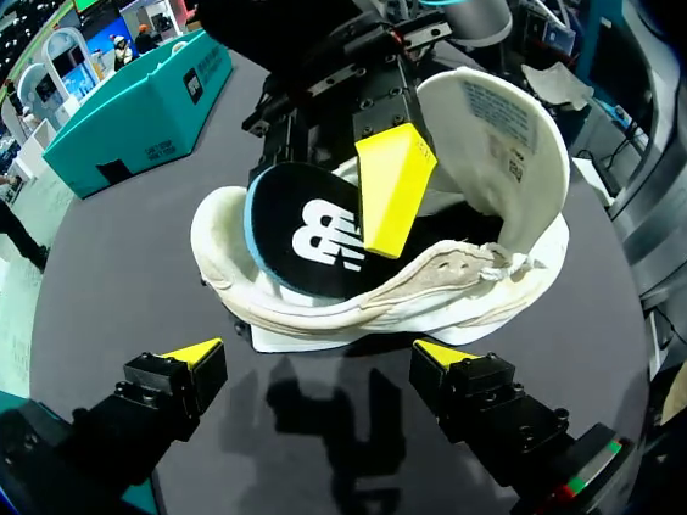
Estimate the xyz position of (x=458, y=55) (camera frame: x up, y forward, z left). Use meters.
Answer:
(0.519, 0.463, -0.308)

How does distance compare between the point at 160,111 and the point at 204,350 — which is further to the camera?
the point at 160,111

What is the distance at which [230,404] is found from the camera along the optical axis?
0.165 metres

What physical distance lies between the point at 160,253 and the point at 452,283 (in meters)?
0.278

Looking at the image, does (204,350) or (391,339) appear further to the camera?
(391,339)

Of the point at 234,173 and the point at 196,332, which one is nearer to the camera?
the point at 196,332

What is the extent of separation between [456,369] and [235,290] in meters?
0.097

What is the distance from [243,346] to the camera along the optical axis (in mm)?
187

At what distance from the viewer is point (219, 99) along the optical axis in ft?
1.260

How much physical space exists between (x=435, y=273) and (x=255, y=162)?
0.262 m

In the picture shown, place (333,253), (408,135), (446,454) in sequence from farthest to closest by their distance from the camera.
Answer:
(446,454)
(333,253)
(408,135)

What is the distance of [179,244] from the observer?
23.5 cm

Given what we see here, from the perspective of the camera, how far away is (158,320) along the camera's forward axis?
0.197 m

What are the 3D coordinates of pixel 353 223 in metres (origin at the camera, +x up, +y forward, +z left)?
(0.015, 0.112, -0.005)

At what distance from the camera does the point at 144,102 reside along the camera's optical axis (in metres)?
0.207

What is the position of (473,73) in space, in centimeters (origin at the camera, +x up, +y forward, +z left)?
(6.4, 6.5, -4.7)

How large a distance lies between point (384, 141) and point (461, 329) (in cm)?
14.2

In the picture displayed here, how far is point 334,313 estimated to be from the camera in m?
0.114

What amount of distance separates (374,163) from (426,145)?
2.0 centimetres

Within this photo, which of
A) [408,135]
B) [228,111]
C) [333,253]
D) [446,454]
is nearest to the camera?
[408,135]

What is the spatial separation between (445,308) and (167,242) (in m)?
0.275

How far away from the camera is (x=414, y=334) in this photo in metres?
0.187

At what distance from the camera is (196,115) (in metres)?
0.310
